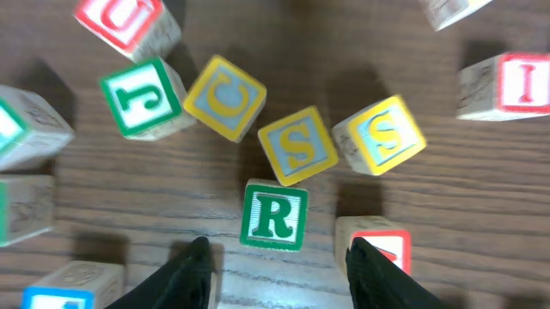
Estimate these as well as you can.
From the lens, the red-faced cube @ column 134, row 24 is about 127 millimeters away.
From the lens, the yellow cube @ column 295, row 138 is about 132 millimeters away.
Lining up the fingers on the yellow cube @ column 295, row 138 means moving them 9 millimeters right and 21 millimeters up.
Seen from the wrist camera, the red-faced cube @ column 134, row 24 is offset from the fingertips by 65 millimeters left.
